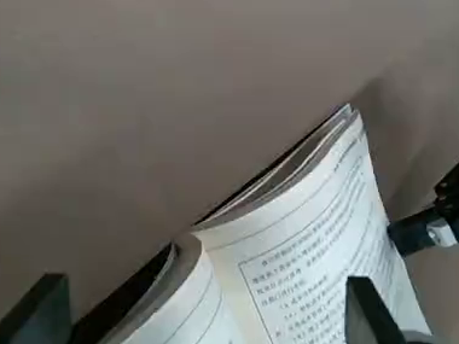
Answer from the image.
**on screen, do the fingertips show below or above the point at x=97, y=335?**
above

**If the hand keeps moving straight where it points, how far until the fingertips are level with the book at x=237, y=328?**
59 millimetres

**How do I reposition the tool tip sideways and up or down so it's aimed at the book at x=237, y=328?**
8 millimetres to the right, 51 millimetres down

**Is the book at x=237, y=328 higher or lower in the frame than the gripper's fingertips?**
lower

